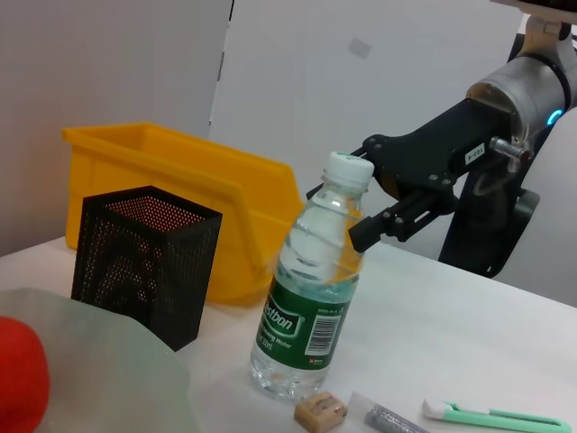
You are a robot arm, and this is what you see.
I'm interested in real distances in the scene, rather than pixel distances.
Q: Estimate the distance that separates pixel (25, 158) and pixel (102, 94). Roughly is fine.
A: Around 5 inches
Q: Let me know the depth of pixel (262, 200). Roughly is fine.
A: Around 23 inches
Q: distance from camera to pixel (373, 350)? Roughly is fine.
A: Around 20 inches
Q: Please compare pixel (102, 94) and pixel (264, 54) and say which is nearer to the camera.
A: Pixel (102, 94)
Q: Of pixel (227, 32) and pixel (25, 158), is the latter farther from the camera?
A: No
Q: In this picture, how far from the camera is pixel (224, 129)? Roughly is fine.
A: Around 35 inches
Q: Based on this photo, what's the distance between pixel (264, 54) and pixel (373, 350)? Roughly is fine.
A: Around 20 inches
